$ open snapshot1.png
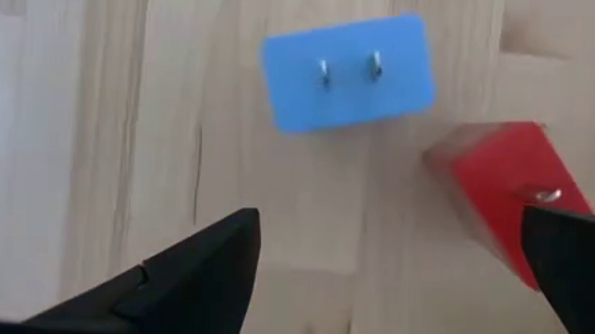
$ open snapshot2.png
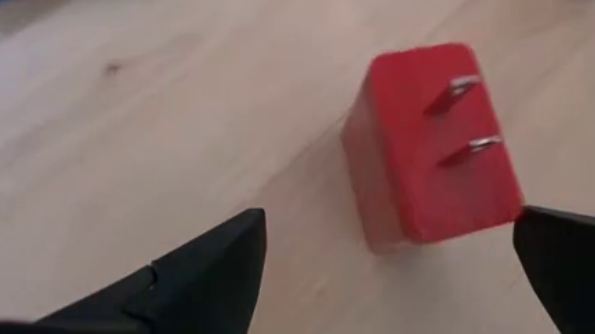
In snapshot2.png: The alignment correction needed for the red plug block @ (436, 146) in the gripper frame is 0.8cm to the right and 2.1cm up.
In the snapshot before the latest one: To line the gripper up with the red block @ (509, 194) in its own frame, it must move 0.1cm up.
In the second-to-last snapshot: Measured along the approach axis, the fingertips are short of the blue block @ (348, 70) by 2.6cm.
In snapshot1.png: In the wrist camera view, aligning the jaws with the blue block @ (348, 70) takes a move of 1.3cm to the left and 3.4cm up.
